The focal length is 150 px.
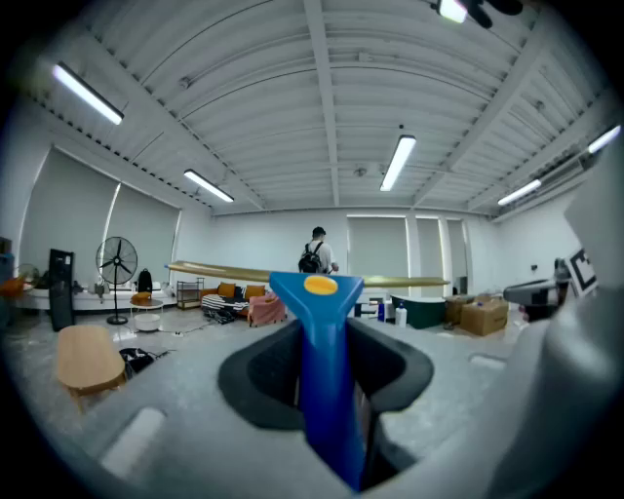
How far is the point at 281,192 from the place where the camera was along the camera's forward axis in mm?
3193

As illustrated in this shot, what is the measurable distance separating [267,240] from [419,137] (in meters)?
3.748

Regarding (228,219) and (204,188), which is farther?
(228,219)

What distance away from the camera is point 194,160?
1.745 meters

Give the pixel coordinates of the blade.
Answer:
(215, 272)

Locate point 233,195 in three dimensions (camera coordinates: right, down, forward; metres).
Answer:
(-2.105, -1.314, 3.228)

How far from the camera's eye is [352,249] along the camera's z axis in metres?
3.548

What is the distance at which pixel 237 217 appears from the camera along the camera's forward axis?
3943 millimetres

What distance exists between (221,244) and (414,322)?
202.98 inches

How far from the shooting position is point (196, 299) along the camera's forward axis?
10.101ft

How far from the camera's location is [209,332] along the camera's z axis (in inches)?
76.78

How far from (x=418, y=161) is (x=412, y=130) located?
710 millimetres

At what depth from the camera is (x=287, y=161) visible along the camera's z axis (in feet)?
7.166

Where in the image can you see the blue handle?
[322,342]

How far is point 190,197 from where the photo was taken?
3.112m

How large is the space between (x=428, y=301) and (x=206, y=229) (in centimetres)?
593.9

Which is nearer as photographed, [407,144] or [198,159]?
[407,144]

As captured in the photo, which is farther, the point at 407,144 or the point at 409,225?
the point at 409,225

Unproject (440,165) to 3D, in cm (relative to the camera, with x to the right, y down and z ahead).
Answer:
(209.3, -144.0, 190.5)
